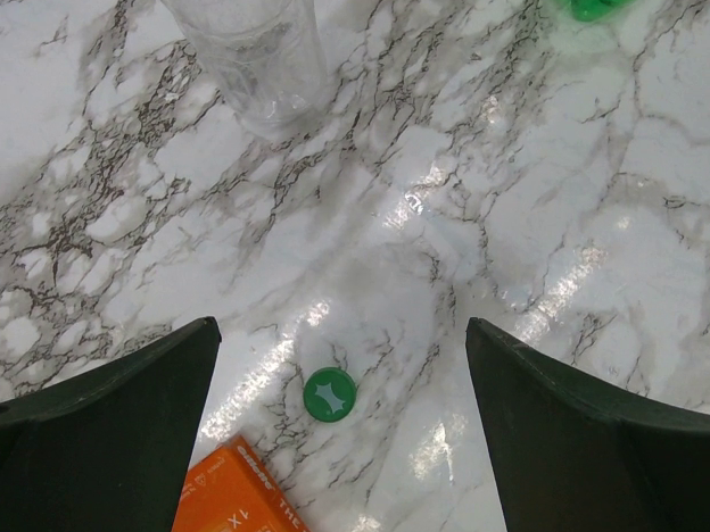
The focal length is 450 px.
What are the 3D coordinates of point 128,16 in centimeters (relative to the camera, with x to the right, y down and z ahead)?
(-14.7, -16.2, 29.0)

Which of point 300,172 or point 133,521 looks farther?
point 300,172

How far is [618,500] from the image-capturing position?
0.063 metres

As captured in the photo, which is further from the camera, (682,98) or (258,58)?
(682,98)

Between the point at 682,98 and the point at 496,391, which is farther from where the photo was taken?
the point at 682,98

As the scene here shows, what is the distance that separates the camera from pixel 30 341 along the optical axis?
0.265m

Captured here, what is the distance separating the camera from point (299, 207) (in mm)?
272

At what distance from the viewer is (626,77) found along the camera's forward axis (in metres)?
0.278

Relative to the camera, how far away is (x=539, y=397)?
8.9cm

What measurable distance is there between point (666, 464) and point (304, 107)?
0.263 m

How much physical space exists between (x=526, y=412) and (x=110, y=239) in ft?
0.855

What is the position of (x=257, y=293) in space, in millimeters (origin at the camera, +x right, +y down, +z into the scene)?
(-58, 17, 266)

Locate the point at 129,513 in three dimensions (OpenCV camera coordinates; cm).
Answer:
(-4.8, 5.3, 9.4)

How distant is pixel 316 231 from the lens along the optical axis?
0.886 feet

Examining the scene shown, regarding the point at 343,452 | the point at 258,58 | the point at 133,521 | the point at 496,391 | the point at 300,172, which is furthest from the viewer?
the point at 300,172

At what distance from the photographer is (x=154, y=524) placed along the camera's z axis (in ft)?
0.344

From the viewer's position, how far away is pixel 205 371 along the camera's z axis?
14.0 centimetres

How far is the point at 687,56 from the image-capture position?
27.9 centimetres

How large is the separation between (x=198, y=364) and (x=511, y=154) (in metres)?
0.223

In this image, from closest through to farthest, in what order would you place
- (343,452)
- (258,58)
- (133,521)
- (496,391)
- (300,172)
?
(133,521)
(496,391)
(258,58)
(343,452)
(300,172)

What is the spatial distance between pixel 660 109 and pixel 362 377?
0.815ft

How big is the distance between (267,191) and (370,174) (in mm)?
63

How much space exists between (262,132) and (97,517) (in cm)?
23.5
